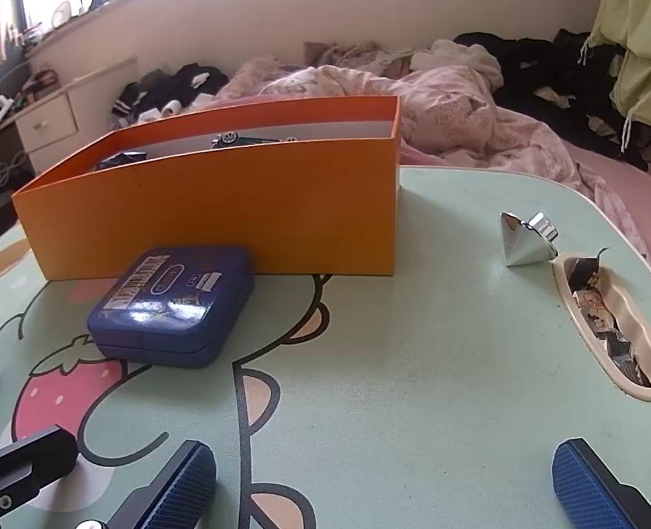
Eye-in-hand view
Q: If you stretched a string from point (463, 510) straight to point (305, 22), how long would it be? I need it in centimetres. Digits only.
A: 149.1
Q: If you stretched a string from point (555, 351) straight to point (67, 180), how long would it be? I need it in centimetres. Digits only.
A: 26.2
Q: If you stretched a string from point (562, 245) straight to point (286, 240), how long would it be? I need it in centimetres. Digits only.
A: 16.3
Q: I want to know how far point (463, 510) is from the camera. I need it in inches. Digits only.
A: 3.7
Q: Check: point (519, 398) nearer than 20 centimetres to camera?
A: Yes.
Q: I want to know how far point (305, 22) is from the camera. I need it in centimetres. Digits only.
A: 124.7
